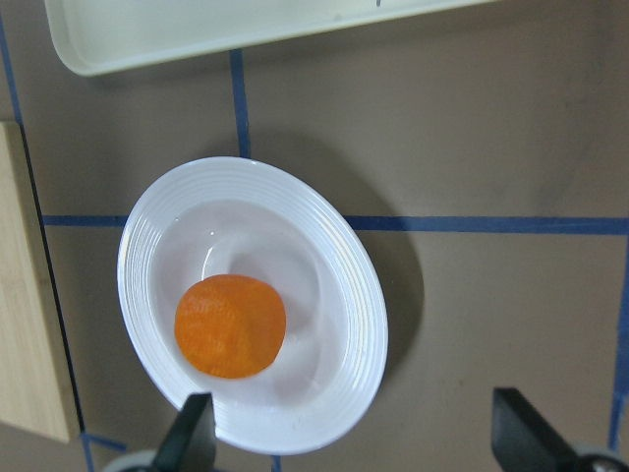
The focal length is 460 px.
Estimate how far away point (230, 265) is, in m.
0.358
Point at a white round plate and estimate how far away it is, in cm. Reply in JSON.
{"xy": [219, 215], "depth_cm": 33.5}
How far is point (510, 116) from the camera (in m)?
0.263
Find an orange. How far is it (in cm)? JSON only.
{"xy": [230, 320], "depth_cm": 29.7}
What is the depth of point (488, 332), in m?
0.296
